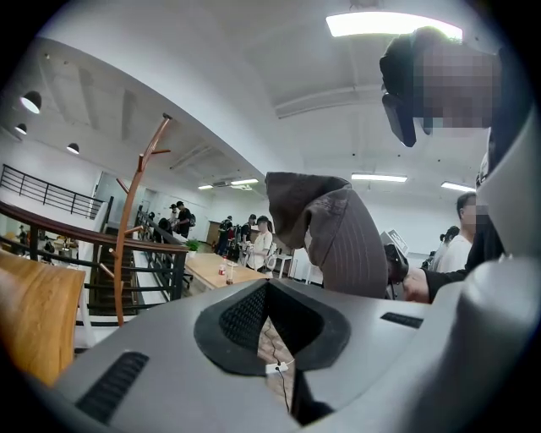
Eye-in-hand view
Is the surface at (x=344, y=258) more distant from the camera than 0.062 m? Return a boolean.
Answer: True
Determine the distance from the surface at (x=283, y=249) to the surface at (x=222, y=235). In m, please. A rough figure will do. Digits only.
Answer: 2.1
What distance separates the surface at (x=222, y=235) from the camera (m)? A rough figure will do. Digits only.
Answer: 4.0
